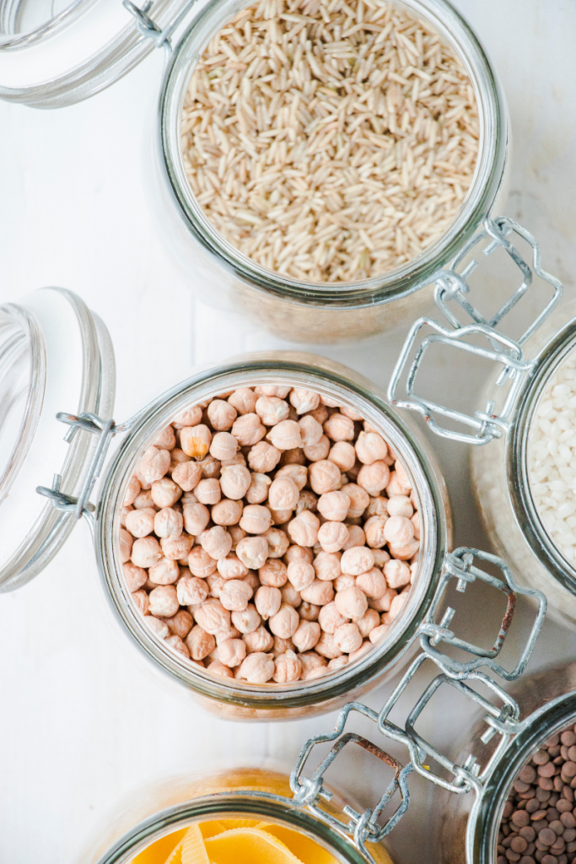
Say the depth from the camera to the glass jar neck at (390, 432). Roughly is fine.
27 cm

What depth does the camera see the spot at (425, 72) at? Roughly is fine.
29 cm

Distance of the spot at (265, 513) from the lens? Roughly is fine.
29 cm

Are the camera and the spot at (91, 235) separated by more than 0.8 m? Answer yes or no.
no

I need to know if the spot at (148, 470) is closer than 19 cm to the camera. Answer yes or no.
no

